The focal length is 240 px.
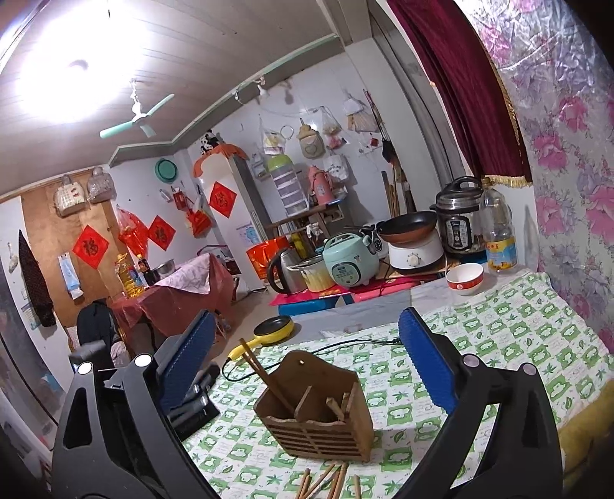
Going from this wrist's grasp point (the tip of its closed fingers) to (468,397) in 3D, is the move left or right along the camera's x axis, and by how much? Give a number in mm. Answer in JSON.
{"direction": "right", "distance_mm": 51}

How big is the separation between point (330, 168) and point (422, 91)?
1.234 m

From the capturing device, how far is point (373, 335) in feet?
1.927

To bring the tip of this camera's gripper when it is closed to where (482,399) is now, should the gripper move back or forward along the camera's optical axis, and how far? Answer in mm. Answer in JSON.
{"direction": "back", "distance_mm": 81}

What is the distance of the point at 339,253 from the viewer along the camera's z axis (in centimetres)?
92.3

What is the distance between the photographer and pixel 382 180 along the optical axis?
89.60 inches

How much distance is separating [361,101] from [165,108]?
1930 mm

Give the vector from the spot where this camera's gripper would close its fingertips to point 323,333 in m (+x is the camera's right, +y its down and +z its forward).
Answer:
(0.051, 0.247, 0.594)

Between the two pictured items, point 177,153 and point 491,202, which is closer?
point 491,202

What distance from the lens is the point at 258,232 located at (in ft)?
8.415

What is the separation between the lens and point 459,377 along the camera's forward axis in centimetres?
6.4

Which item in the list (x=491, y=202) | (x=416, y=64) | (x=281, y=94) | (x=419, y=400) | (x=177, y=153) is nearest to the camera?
(x=419, y=400)

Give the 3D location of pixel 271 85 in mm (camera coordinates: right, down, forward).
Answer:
(-411, -1808, 2203)

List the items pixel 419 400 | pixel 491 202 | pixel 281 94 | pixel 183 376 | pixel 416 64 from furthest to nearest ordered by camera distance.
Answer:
pixel 281 94, pixel 416 64, pixel 491 202, pixel 419 400, pixel 183 376

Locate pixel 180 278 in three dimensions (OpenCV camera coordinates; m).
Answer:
(-0.974, 0.249, 1.616)

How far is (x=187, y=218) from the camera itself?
113.14 inches

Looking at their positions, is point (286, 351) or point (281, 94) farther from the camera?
point (281, 94)

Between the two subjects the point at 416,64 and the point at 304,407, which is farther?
the point at 416,64

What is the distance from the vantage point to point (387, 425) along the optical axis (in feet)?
0.955

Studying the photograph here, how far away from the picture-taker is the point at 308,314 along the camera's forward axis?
922 mm

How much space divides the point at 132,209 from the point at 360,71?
284.5 centimetres

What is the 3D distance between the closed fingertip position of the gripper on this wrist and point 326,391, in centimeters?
23.8

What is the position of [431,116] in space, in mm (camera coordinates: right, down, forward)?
(1124, -1178, 1699)

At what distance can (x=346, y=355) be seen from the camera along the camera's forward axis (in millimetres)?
544

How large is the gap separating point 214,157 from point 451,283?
2.584 m

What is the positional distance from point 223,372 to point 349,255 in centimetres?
61.9

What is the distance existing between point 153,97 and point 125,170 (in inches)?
46.99
